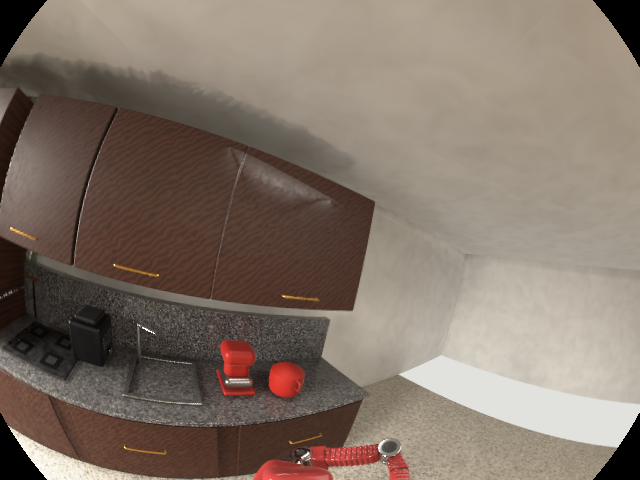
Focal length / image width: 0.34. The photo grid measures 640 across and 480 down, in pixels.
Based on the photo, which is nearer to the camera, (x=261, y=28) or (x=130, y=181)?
(x=261, y=28)

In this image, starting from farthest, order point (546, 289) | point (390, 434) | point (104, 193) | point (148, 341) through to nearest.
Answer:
point (546, 289), point (390, 434), point (148, 341), point (104, 193)

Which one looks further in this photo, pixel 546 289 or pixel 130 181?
pixel 546 289

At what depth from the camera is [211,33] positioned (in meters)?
0.627

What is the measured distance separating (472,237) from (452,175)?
2.537 m

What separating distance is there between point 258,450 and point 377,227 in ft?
9.942

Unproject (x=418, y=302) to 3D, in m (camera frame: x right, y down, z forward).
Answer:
(1.961, 1.244, 3.940)

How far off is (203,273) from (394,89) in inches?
56.72

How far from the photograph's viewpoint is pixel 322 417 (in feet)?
4.690

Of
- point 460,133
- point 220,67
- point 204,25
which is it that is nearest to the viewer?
point 204,25

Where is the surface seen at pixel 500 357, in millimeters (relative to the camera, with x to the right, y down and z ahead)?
(4604, 2997, 3658)

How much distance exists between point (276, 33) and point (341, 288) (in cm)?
168.1

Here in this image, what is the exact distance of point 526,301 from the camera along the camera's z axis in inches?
139.06

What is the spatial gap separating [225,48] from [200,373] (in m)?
2.276

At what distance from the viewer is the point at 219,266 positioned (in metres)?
1.160

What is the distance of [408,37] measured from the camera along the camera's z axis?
0.560 meters

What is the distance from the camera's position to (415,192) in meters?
2.243

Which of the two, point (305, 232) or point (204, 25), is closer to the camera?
point (204, 25)

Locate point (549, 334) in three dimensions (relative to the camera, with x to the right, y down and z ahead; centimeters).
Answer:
(542.4, 223.3, 274.4)

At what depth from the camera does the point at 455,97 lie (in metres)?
0.797

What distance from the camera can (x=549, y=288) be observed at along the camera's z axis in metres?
3.067

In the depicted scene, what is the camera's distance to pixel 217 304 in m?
1.953

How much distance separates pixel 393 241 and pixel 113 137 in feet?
11.621
